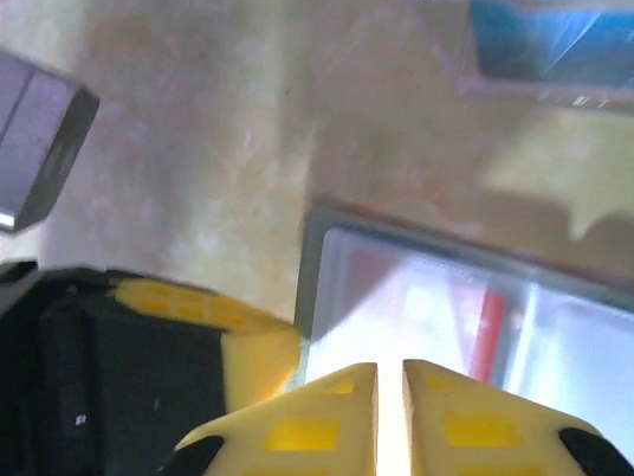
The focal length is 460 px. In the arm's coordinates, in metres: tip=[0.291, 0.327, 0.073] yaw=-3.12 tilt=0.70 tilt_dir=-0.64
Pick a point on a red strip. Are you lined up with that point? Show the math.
Red strip: at (486, 327)
Where the gripper would land if it went straight down: (485, 321)
Gap right in the image ≈ 0.001 m
Gap up in the image ≈ -0.002 m
Image right, in the arm's axes = (cos(yaw), sin(yaw)) = (cos(-3.12), sin(-3.12)) = (-1.000, -0.022)
Image up, in the arm's axes = (-sin(yaw), cos(yaw)) = (0.022, -1.000)
Move = gap right × image right + gap up × image up = 0.001 × (-1.000, -0.022) + (-0.002) × (0.022, -1.000) = (-0.001, 0.002) m
New position = tip + move = (0.291, 0.327) + (-0.001, 0.002) = (0.290, 0.329) m
Distance to move = √((-0.001)² + 0.002²) = 0.002 m
Lined up (within 0.02 m)? 0.002 < 0.02, so yes
